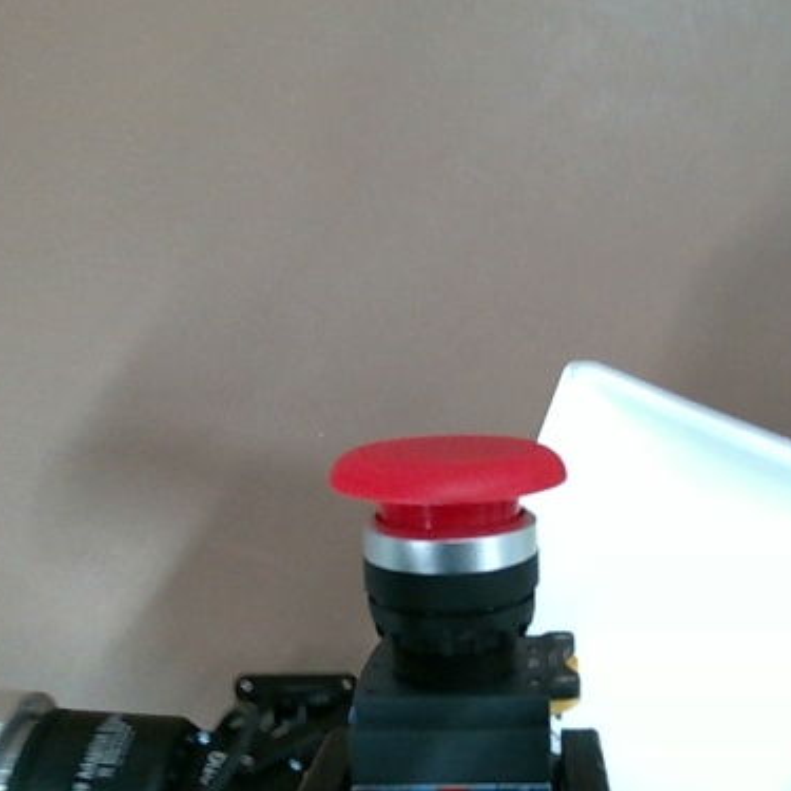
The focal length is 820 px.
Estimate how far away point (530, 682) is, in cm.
13.8
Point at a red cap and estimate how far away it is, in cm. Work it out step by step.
Location: (437, 486)
Opposite edges: (336, 491), (564, 480)
Size in pixels = √((564 − 336)² + (491 − 480)²) = 228 px
Actual size ≈ 3.9 cm
Depth = focal length × actual size / size in pixels = 820 × 3.9 / 228 = 14.0 cm
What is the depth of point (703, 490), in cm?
31.1
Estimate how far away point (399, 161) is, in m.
0.452
